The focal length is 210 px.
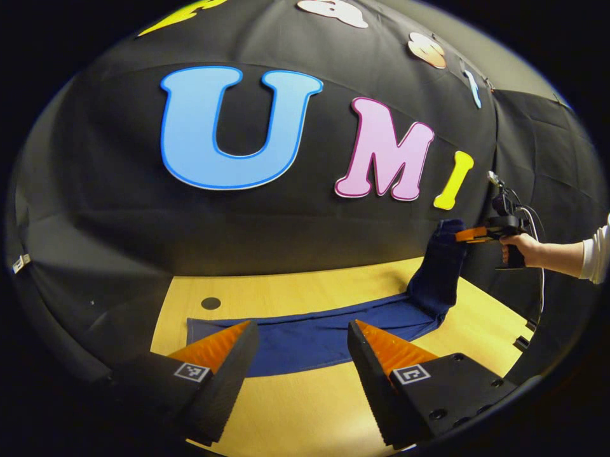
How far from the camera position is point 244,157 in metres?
0.358

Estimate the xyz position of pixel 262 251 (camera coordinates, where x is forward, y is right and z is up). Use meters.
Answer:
(0.539, -0.116, -0.072)

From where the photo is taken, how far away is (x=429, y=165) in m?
0.541

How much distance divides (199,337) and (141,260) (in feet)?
0.966

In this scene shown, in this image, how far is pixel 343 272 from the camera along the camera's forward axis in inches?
26.94

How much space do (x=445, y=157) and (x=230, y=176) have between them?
687mm

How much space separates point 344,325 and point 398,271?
39.1cm

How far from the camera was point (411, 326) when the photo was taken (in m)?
0.428

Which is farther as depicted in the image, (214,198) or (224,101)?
(214,198)

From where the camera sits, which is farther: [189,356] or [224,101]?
[224,101]

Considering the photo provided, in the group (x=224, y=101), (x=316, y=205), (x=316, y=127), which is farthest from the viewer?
(x=316, y=205)

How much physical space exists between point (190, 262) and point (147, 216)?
19.5cm

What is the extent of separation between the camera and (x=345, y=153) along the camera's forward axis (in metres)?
0.434

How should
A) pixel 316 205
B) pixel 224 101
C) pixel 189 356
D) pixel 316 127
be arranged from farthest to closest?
pixel 316 205, pixel 316 127, pixel 224 101, pixel 189 356

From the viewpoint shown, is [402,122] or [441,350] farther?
[402,122]

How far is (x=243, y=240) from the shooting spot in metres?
0.495

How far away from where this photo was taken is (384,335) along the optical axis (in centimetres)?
11.0

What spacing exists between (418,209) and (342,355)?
1.890 ft

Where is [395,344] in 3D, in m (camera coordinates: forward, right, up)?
(0.096, 0.056, -0.082)

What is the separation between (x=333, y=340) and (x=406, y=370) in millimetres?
390

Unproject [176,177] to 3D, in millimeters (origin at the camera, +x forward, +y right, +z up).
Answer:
(326, -252, 115)

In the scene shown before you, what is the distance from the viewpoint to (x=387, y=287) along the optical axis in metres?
0.616

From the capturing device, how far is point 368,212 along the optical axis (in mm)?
563
